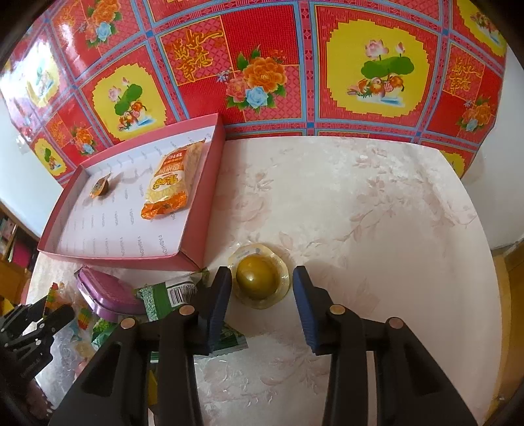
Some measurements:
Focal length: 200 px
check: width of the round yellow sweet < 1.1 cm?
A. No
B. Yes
A.
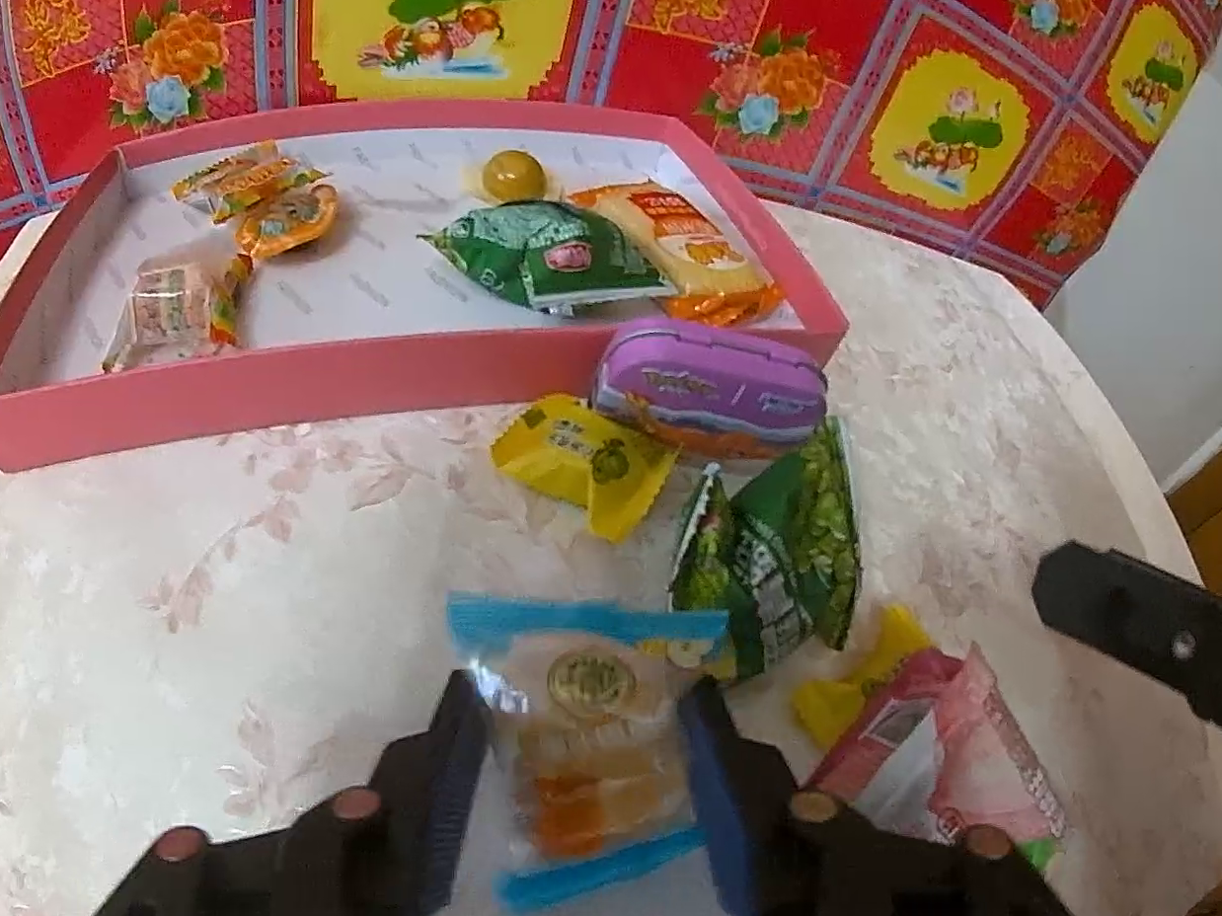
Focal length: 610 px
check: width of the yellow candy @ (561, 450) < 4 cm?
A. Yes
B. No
A.
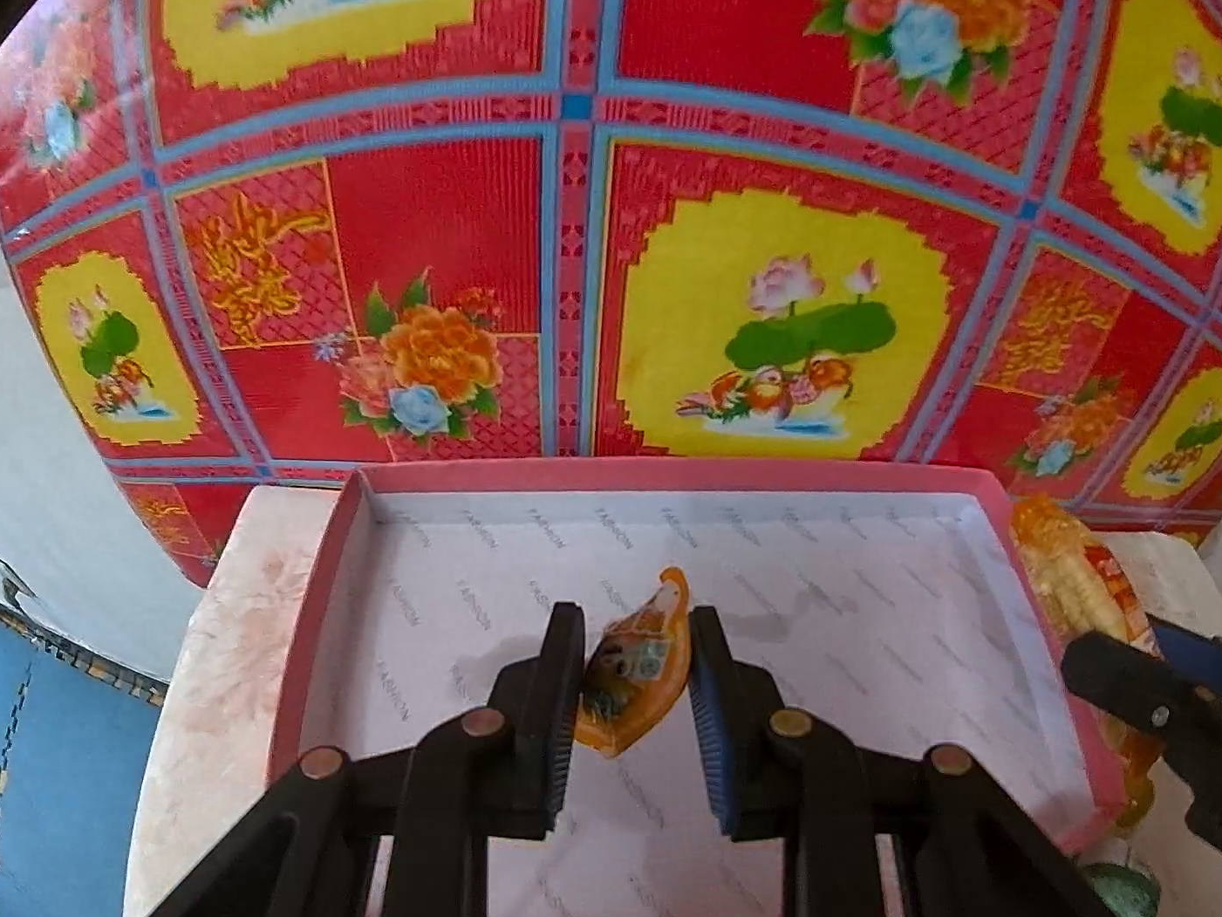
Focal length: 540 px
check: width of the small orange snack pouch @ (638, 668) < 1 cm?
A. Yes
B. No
B.
